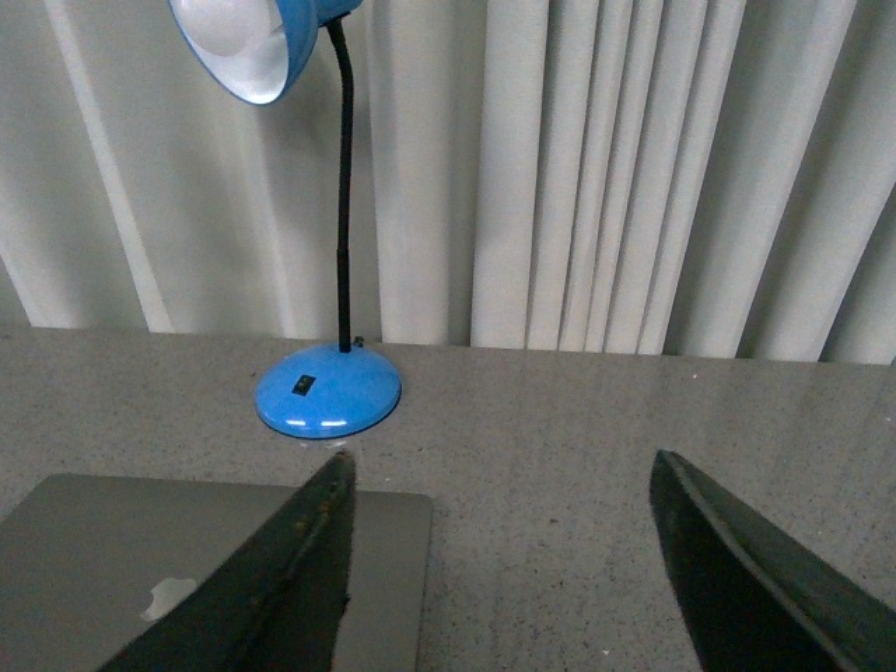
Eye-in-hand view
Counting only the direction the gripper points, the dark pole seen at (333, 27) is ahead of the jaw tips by 15.7 inches.
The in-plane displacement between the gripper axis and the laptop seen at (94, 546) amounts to 10.1 inches to the left and 9.8 inches down.
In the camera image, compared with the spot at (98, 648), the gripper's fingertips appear higher.
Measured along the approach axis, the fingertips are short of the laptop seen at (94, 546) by 7.3 inches.
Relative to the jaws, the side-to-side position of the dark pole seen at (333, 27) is 3.8 inches to the left.
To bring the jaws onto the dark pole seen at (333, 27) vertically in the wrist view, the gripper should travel 2.6 inches up.
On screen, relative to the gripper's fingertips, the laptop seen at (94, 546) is lower.
